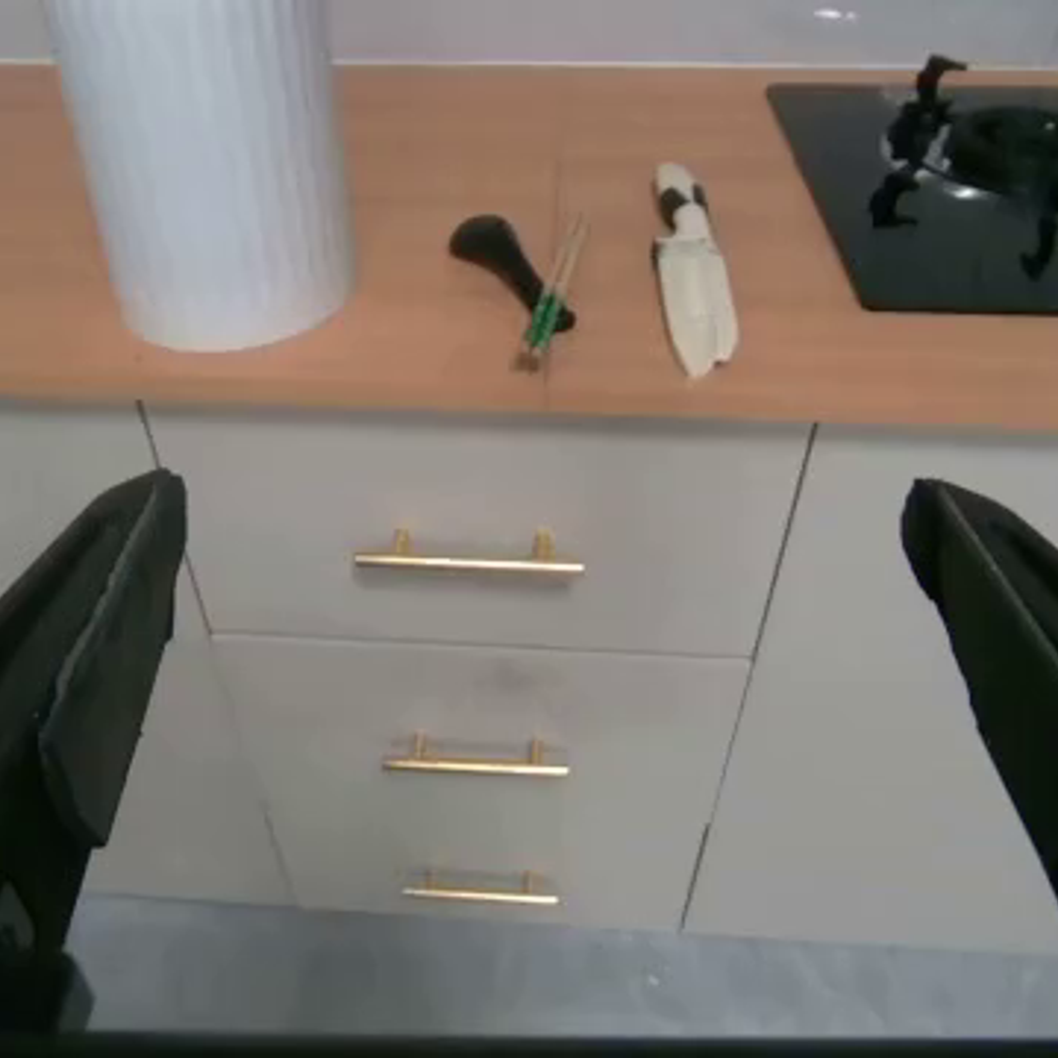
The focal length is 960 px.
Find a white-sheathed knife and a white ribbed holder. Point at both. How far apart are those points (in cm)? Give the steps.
White-sheathed knife: at (692, 265), depth ~ 58.6 cm
White ribbed holder: at (195, 74), depth ~ 44.5 cm
Gap across the image ~ 26.7 cm
Depth gap = 58.6 - 44.5 = 14.1 cm
Total distance = sqrt(gap across the image**2 + depth gap**2) = sqrt(26.7**2 + 14.1**2) = 30.2 cm
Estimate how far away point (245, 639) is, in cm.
69.9
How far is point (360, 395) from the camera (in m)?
0.523
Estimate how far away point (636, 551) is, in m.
0.608
